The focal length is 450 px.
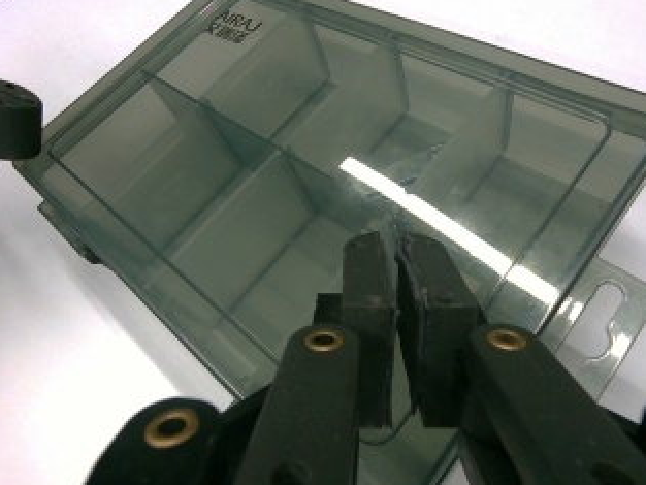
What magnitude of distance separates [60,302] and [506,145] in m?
0.20

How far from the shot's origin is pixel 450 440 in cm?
7.6

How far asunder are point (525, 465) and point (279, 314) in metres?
0.13

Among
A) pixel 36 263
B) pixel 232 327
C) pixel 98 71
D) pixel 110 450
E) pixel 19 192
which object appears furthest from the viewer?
pixel 98 71

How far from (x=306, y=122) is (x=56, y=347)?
0.461ft

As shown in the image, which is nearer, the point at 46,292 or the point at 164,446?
the point at 164,446

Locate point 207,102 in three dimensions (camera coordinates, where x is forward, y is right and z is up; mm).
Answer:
(179, -45, 55)

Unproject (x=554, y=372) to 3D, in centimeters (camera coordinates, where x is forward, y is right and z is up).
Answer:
(6.0, 3.2, -1.8)

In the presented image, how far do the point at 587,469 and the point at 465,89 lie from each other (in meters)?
0.15

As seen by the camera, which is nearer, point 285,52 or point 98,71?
point 285,52

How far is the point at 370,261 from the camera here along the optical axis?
9.2 centimetres

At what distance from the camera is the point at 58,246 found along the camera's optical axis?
0.731ft

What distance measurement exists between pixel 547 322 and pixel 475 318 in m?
0.04

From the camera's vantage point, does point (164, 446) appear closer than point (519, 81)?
Yes

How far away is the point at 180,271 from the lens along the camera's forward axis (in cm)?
14.7

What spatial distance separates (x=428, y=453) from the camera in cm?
7.6

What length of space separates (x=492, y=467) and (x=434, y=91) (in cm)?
14.9

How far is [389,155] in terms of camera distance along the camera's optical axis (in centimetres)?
19.1

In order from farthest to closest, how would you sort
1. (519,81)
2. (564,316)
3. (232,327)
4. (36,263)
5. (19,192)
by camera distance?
(19,192)
(36,263)
(232,327)
(519,81)
(564,316)

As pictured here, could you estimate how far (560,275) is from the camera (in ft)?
0.36

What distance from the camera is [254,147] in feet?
0.57

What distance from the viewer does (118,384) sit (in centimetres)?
17.6

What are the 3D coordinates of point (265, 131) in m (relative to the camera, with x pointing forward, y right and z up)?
(0.212, -0.027, 0.052)
